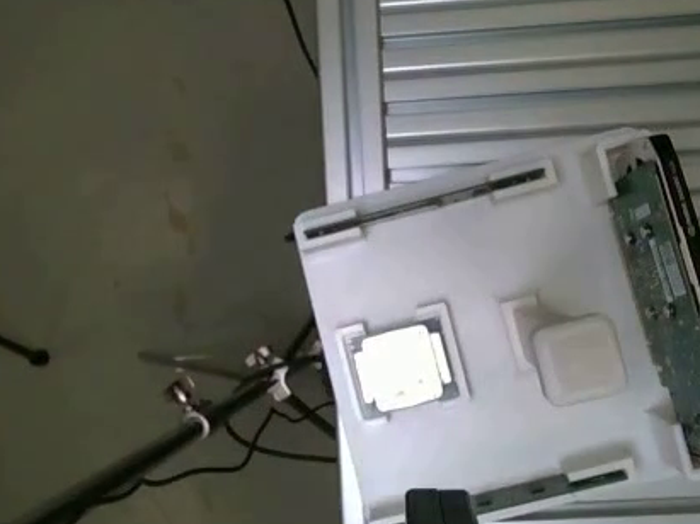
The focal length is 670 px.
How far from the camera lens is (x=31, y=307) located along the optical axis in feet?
4.52

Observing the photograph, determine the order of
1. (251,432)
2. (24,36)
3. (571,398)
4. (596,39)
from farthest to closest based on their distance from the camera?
(24,36) → (251,432) → (596,39) → (571,398)

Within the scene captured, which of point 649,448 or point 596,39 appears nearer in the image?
point 649,448

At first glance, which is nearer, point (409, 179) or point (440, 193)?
point (440, 193)

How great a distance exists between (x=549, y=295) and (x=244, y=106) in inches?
41.23

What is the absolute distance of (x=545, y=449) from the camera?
37.1cm

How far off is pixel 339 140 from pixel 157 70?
1.07 metres

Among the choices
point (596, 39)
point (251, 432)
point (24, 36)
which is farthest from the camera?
point (24, 36)

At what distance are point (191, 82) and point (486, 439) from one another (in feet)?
3.73

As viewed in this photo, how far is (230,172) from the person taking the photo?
51.83 inches

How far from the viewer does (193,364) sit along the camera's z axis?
1.31 meters

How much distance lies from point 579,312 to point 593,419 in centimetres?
6.1

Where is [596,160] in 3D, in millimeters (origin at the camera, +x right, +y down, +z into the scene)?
(130, -53, 346)

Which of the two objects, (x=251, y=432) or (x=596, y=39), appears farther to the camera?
(x=251, y=432)

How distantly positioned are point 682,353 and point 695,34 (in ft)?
0.64

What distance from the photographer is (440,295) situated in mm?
382

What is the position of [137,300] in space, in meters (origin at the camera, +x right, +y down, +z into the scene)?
(-0.416, 0.075, 1.339)

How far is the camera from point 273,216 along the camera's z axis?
4.253ft

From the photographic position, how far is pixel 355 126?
0.40 m

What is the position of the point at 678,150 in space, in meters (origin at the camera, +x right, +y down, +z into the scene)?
(0.192, -0.065, 0.379)

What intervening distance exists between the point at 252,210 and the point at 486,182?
982mm

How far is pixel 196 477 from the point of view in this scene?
51.30 inches

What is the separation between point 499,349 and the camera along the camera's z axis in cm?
37.6
